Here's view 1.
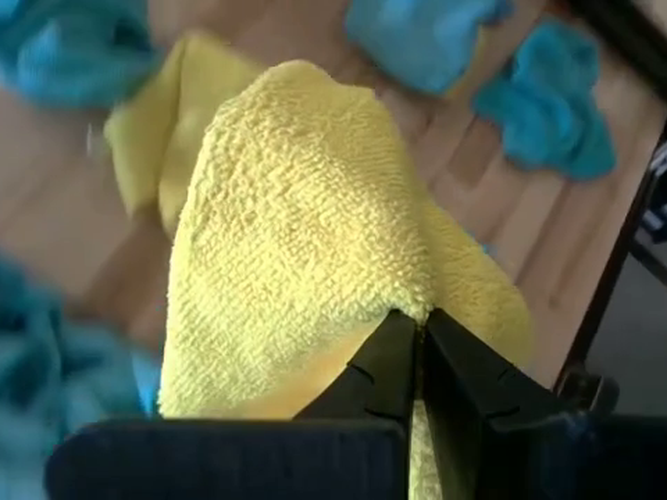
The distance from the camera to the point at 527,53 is 46.1 centimeters.
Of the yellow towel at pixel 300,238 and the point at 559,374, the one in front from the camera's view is the yellow towel at pixel 300,238.
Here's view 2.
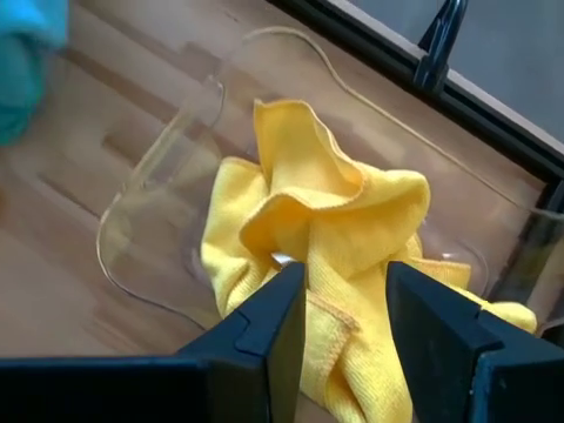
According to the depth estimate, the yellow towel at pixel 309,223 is 21.7 centimeters from the camera.
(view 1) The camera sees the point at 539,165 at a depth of 48.7 centimeters.
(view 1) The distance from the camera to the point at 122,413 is 26.0 centimeters.
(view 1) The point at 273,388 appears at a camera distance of 12.3 centimeters.
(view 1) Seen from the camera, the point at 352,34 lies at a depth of 43.4 centimeters.
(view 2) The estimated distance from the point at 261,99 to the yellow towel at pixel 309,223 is 15.1 centimeters.
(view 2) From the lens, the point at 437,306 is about 7.4 centimeters away.
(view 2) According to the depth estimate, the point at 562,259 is 30.4 centimeters from the camera.
